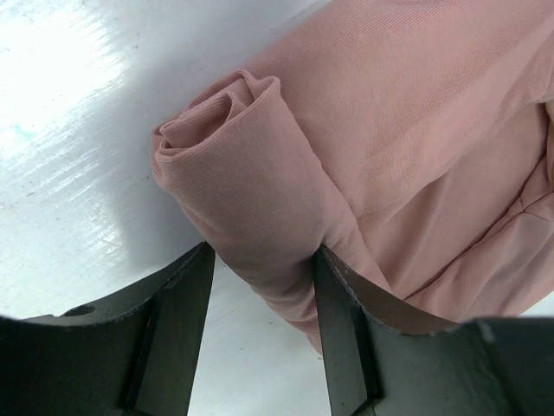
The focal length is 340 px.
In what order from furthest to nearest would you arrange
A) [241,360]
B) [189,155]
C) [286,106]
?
[241,360] > [286,106] > [189,155]

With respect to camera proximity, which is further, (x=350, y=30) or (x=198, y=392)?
(x=198, y=392)

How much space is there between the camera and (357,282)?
98 millimetres

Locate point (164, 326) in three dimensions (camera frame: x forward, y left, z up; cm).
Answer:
(8.7, 2.9, -3.0)

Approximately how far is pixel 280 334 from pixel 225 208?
10.5 cm

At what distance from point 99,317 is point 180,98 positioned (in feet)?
0.273

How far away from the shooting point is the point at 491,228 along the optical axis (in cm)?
20.6

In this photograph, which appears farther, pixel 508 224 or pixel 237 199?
pixel 508 224

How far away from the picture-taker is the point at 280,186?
12.1 centimetres

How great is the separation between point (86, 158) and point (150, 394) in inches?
3.33

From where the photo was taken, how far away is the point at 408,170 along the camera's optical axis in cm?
15.4

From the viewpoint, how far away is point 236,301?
0.173 meters

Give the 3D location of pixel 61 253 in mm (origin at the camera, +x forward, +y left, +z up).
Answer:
(134, 86, -17)

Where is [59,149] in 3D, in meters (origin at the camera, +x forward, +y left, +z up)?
(0.118, 0.076, 0.021)

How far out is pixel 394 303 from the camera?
8.4 cm

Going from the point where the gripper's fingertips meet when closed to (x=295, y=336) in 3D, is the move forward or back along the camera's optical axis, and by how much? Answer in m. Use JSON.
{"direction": "forward", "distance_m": 0.049}

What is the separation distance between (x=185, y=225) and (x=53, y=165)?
0.053m

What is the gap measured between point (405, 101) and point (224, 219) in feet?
0.294

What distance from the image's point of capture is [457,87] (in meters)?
0.145

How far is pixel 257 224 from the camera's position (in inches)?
4.89

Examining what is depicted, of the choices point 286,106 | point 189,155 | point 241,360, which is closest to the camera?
point 189,155

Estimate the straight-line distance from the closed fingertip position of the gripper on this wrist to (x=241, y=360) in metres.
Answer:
0.082

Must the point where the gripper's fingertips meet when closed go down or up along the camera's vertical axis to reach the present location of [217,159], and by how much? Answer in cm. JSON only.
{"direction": "up", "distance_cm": 3.4}

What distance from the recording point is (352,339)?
0.072 meters

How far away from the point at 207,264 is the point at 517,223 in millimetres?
185

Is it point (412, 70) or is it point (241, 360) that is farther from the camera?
point (241, 360)

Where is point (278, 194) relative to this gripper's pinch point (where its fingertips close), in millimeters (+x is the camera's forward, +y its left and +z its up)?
(-28, -7, 23)
